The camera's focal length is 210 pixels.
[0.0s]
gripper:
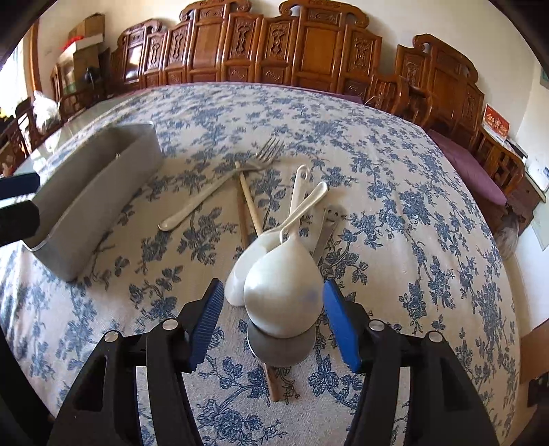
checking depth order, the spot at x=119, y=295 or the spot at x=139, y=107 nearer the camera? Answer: spot at x=119, y=295
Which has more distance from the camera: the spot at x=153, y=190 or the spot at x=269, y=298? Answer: spot at x=153, y=190
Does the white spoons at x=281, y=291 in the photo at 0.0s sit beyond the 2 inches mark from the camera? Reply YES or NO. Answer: YES
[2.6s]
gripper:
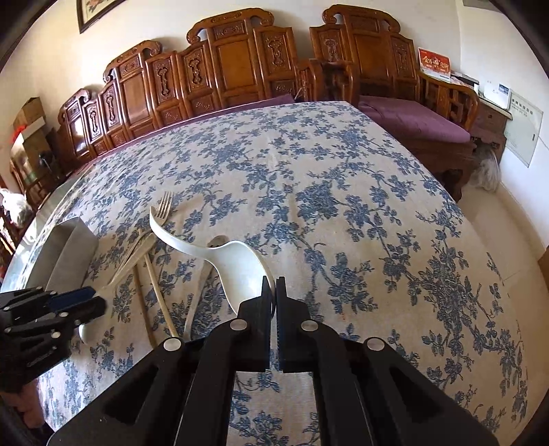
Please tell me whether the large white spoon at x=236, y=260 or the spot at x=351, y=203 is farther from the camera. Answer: spot at x=351, y=203
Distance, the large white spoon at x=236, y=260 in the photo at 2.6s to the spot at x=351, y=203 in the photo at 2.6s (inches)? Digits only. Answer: 5.9
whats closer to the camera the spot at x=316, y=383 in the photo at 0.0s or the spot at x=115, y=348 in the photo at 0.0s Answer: spot at x=115, y=348 in the photo at 0.0s
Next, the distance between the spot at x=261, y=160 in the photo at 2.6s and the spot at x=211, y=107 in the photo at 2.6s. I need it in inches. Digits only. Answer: 40.5
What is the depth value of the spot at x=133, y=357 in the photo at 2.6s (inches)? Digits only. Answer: 5.4
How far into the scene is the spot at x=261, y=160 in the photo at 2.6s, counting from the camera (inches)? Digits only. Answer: 12.6
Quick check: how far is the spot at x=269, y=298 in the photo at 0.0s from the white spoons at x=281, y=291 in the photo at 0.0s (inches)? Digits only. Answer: 0.3
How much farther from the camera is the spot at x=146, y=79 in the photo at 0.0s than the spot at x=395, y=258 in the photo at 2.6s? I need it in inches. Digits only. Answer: 35.7
